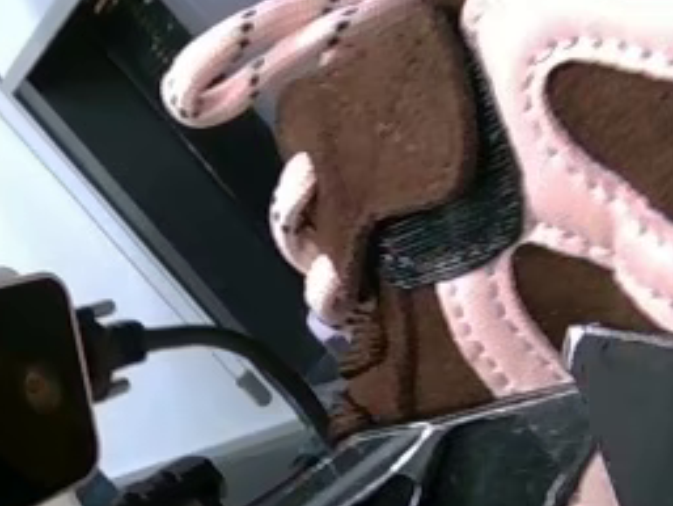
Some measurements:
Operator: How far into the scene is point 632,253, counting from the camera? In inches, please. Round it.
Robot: 5
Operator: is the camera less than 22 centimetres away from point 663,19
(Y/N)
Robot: Y.
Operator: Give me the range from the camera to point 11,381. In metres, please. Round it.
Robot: 0.17
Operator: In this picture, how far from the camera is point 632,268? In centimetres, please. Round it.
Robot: 12
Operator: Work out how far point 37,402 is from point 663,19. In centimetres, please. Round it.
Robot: 12
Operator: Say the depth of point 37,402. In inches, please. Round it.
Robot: 7
